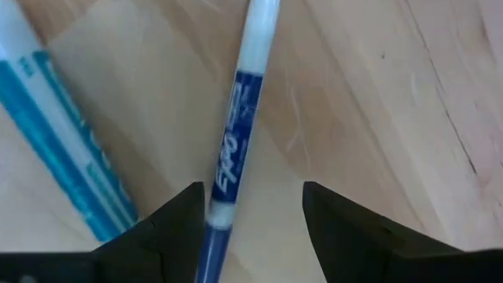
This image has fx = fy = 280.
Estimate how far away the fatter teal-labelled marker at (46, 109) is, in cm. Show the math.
Real size ≈ 1.7 cm
Endpoints: (20, 129), (68, 94)
Size in pixels = sqrt((68 - 20)^2 + (129 - 94)^2) = 59 px
Depth = focal length * real size / size in pixels = 280 * 1.7 / 59 = 8.1 cm
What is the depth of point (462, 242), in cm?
13.6
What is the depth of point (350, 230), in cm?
7.2
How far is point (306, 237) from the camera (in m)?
0.126
